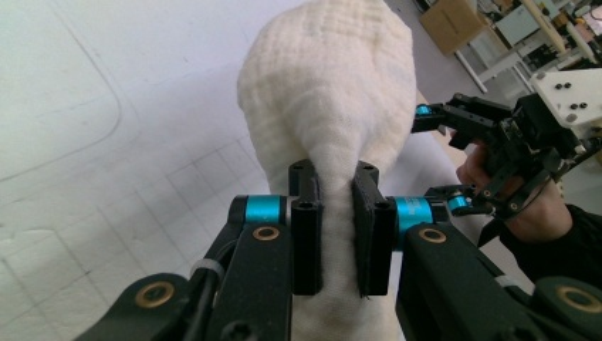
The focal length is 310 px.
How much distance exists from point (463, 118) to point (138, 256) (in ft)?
0.893

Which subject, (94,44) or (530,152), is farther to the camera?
(530,152)

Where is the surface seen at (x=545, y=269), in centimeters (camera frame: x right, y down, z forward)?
(24.4, 9.8, 30.5)

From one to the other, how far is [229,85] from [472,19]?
9.317 ft

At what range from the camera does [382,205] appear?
3.01 inches

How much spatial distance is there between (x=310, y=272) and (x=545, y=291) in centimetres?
4.8

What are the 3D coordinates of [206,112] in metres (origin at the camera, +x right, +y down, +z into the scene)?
(-0.067, -0.041, 0.218)

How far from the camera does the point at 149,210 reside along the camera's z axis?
0.168m

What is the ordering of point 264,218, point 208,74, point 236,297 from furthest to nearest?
1. point 208,74
2. point 264,218
3. point 236,297

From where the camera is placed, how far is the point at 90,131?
167 mm

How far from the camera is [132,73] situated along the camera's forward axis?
197 millimetres

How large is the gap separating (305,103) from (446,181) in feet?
1.119

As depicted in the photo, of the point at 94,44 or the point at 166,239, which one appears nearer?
the point at 166,239

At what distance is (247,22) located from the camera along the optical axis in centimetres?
28.9

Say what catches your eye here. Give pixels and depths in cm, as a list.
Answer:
- fabric [332,105]: 9.7 cm

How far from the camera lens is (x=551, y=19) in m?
2.641

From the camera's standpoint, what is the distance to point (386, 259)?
0.077 meters

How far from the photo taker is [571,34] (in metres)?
2.499
